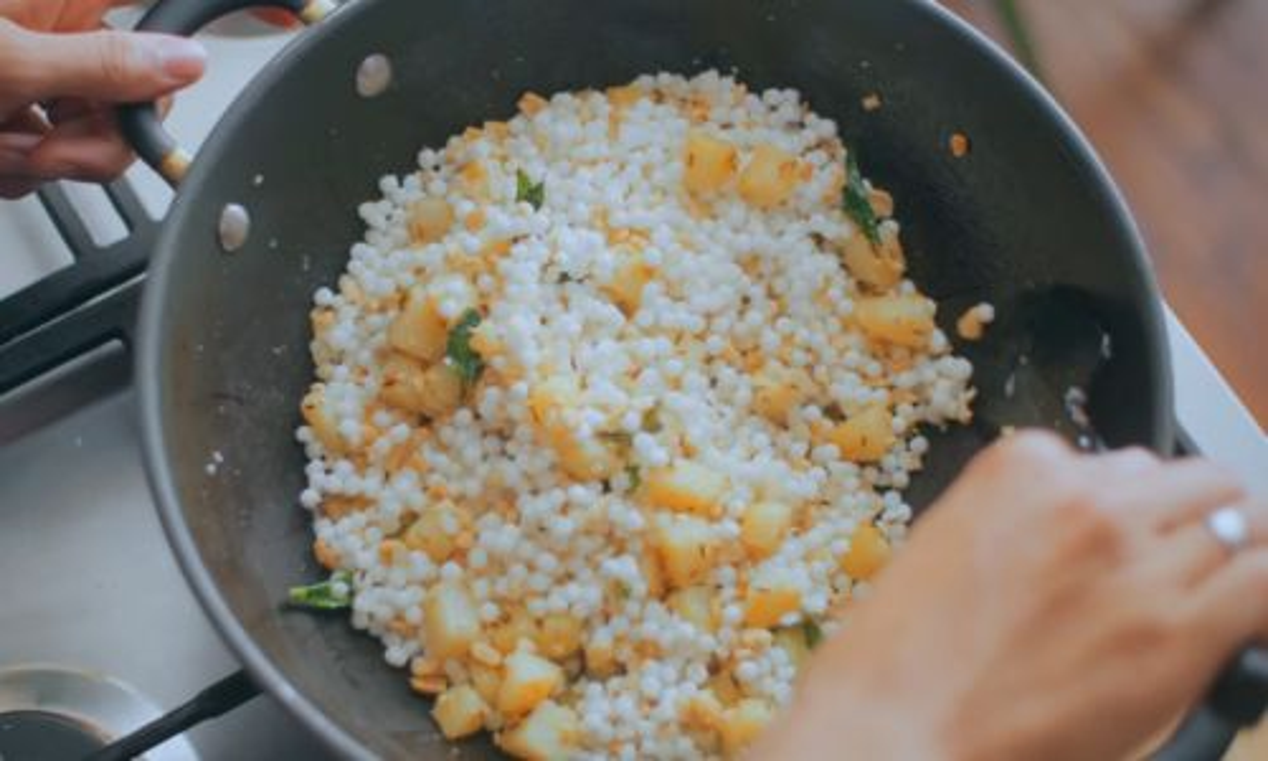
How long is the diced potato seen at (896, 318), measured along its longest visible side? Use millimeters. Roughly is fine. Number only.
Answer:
21
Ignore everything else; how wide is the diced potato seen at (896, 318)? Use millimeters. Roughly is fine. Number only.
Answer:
12
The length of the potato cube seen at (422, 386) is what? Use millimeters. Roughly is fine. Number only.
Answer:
20
